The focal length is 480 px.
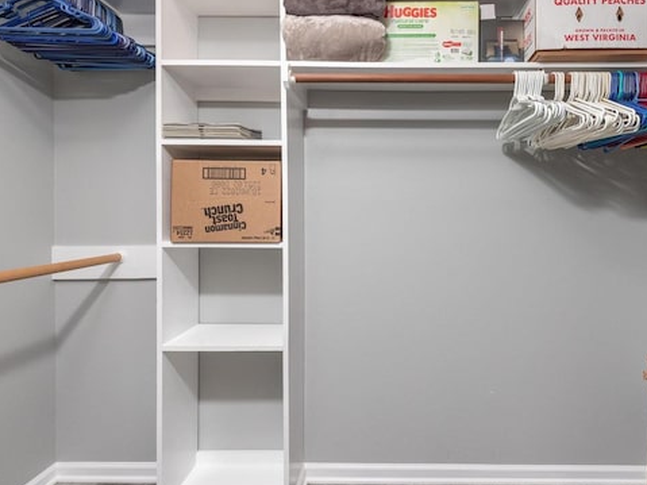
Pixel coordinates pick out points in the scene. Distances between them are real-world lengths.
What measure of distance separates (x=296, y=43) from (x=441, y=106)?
76 centimetres

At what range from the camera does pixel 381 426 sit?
2.21 m

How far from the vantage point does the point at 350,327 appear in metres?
2.22

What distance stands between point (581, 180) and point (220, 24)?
5.89 ft

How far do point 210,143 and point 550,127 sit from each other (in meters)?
1.25

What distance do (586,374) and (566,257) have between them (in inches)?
21.5

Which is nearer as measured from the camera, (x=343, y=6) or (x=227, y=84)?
(x=343, y=6)

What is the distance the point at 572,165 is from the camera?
2.09 metres

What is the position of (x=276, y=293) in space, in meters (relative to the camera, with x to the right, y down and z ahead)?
(-0.21, 0.24, 2.24)

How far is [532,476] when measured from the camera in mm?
2138

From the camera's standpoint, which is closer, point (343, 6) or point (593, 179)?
point (343, 6)

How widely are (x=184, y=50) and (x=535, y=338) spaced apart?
200 cm

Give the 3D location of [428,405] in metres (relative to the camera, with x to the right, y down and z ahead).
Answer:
(0.49, 0.75, 2.19)

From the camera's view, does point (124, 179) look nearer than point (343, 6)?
No

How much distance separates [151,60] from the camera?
2.04m

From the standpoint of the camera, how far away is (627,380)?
2092mm

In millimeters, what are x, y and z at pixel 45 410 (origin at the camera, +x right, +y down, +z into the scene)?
(-1218, 735, 2230)

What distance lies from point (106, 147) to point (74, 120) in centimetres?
19

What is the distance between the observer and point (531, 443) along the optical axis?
7.06ft

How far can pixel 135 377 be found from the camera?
2.28m

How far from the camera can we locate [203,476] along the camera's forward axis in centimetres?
215
